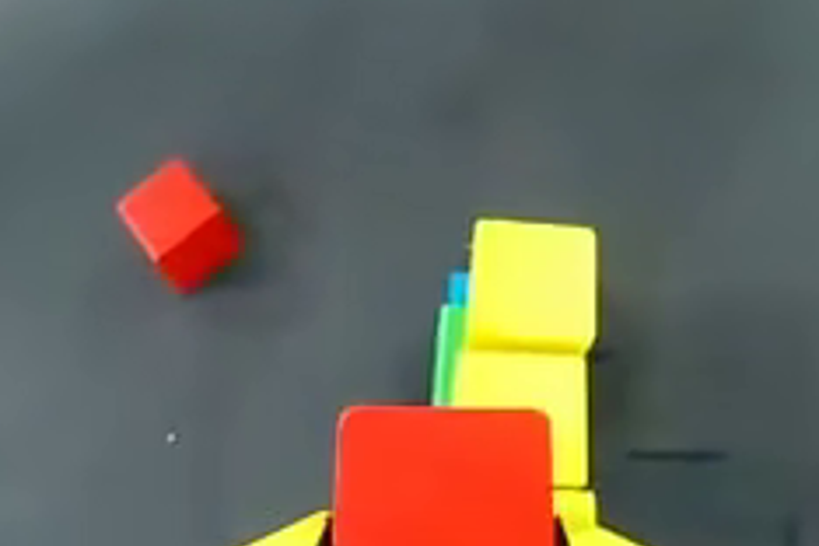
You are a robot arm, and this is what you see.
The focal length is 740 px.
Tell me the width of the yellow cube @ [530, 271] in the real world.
Best guess: 3.0 cm.

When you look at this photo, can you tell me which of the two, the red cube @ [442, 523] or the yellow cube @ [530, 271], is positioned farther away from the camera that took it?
It would be the yellow cube.

